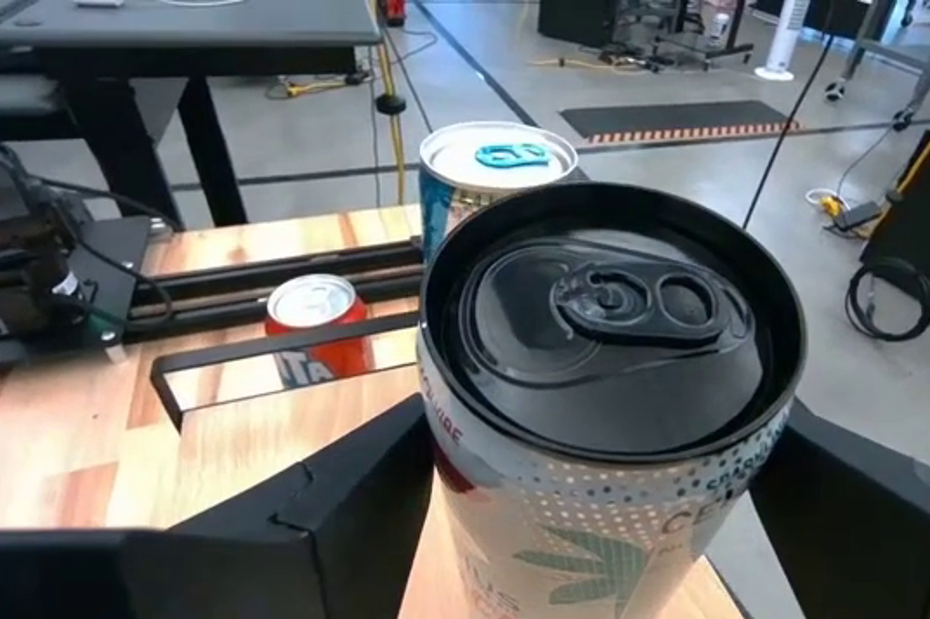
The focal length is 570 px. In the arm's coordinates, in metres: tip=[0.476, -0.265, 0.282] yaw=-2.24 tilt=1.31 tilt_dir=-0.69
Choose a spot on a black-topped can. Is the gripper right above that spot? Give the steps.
Black-topped can: at (611, 340)
Where the gripper would land: (596, 412)
Gap right in the image ≈ -0.002 m
Gap up in the image ≈ -0.010 m, after correcting for the viewing angle (in raw pixels, the point is above the landing spot)
Image right, in the arm's axes = (cos(yaw), sin(yaw)) = (cos(-2.24), sin(-2.24)) = (-0.620, -0.784)
Image up, in the arm's axes = (-sin(yaw), cos(yaw)) = (0.784, -0.620)
Move = gap right · image right + gap up · image up = -0.002 · (-0.620, -0.784) + (-0.010) · (0.784, -0.620) = (-0.007, 0.008) m
Goal = tip + move = (0.476, -0.265) + (-0.007, 0.008) = (0.469, -0.257) m
Distance to move = √((-0.007)² + 0.008²) = 0.011 m
Lined up (within 0.02 m)? 0.011 < 0.02, so yes
